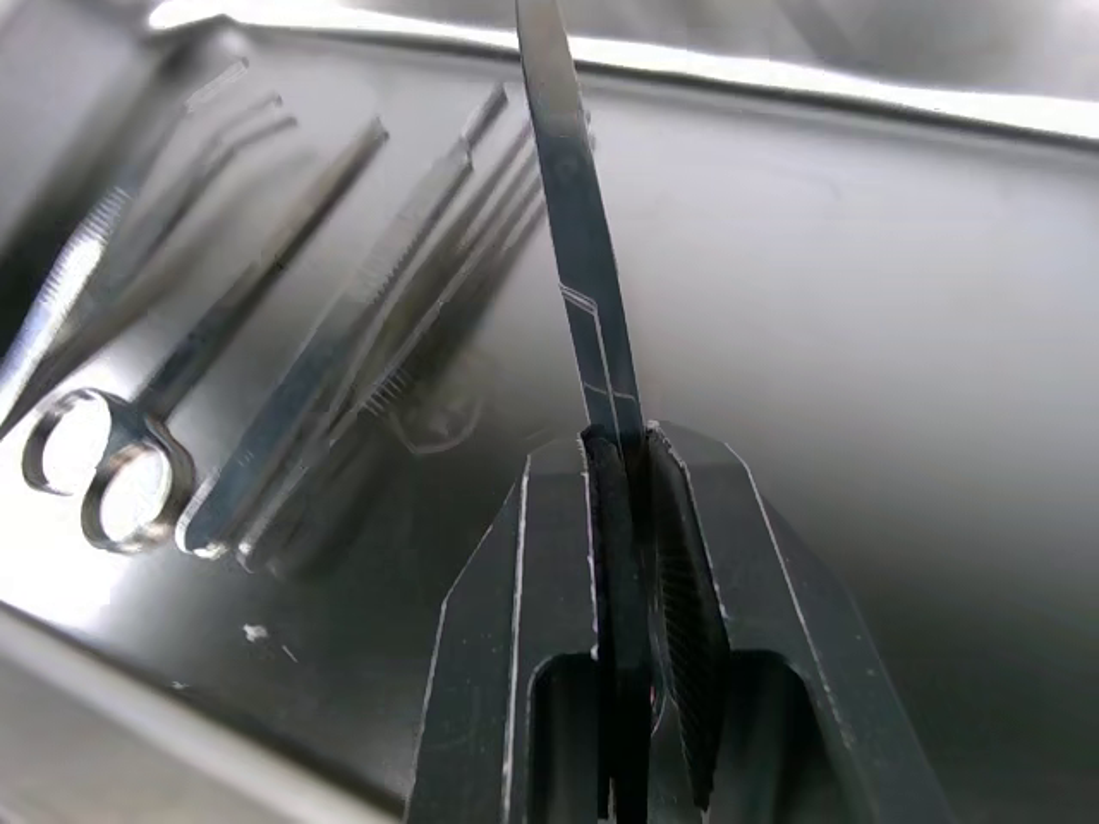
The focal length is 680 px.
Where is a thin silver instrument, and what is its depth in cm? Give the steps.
Location: (311, 393)
Edge pixels: (197, 553), (471, 166)
Size in the image = √((471 - 197)² + (553 - 166)²) = 474 px
Real size ≈ 11.1 cm
Depth = focal length · real size / size in the image = 680 · 11.1 / 474 = 15.9 cm
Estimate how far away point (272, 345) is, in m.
0.159
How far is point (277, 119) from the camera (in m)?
0.189
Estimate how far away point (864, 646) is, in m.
0.060
